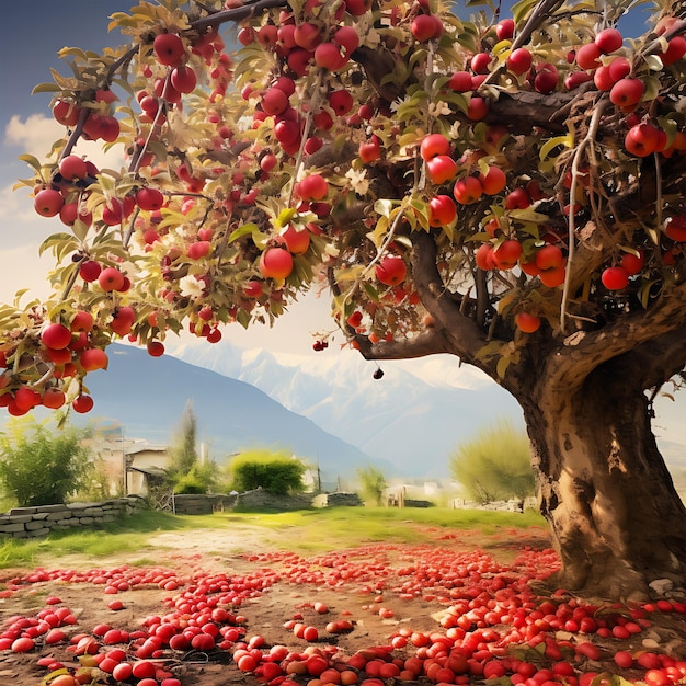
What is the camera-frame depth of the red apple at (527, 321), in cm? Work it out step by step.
Edges: (515, 322), (540, 322)
Real size across the view ≈ 10.5 cm
Apparent size = 540 - 515 = 25 px
Focal length ≈ 520 px
Depth = focal length * real size / apparent size = 520 * 10.5 / 25 = 218.4 cm
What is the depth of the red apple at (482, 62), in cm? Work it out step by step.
Edges: (481, 52), (481, 74)
Real size across the view ≈ 7.9 cm
Apparent size = 74 - 52 = 22 px
Depth = focal length * real size / apparent size = 520 * 7.9 / 22 = 186.7 cm
